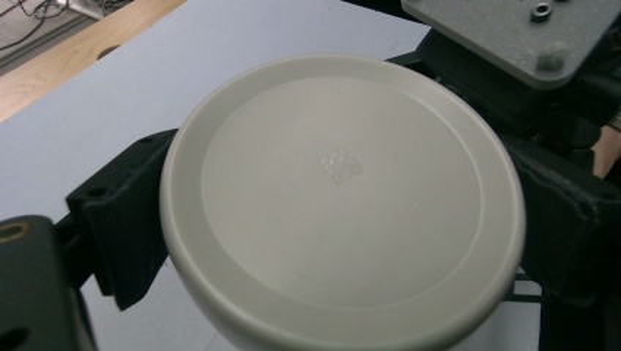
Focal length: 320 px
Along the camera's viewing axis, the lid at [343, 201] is 73mm out.
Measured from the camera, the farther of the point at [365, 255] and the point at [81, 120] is the point at [81, 120].
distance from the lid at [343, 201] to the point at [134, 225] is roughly 47mm
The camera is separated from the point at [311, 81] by 90mm.
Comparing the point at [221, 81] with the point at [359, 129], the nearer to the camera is the point at [359, 129].
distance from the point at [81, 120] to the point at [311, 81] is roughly 324mm
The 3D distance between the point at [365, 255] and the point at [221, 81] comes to 337mm.
